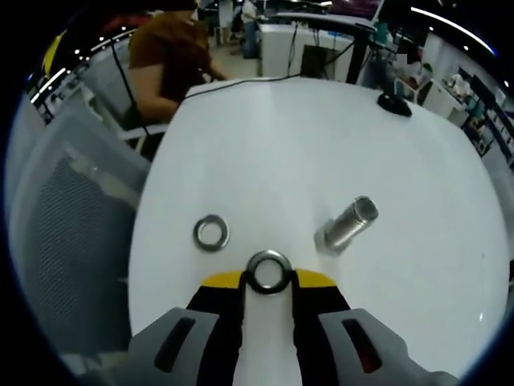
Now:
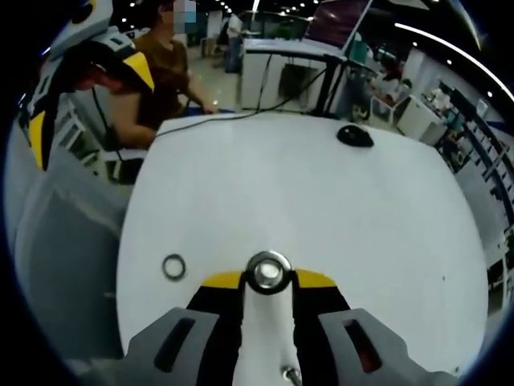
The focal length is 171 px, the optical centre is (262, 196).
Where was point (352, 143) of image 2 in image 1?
[392, 110]
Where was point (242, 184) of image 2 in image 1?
[288, 137]
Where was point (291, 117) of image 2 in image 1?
[325, 83]
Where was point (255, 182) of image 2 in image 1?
[304, 136]
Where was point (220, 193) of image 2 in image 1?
[263, 146]
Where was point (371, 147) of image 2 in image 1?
[409, 117]
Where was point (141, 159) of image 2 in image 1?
[163, 132]
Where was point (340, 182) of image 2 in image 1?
[390, 144]
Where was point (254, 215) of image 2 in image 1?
[308, 169]
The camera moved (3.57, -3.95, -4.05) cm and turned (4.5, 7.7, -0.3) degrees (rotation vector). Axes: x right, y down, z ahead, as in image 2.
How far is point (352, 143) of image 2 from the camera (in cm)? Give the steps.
Same point in image 1: (392, 110)
Lens distortion: too large to triangulate
Estimated depth ≈ 33.8 cm
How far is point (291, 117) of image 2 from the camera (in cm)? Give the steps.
Same point in image 1: (325, 83)
Lens distortion: too large to triangulate
Estimated depth ≈ 37.9 cm
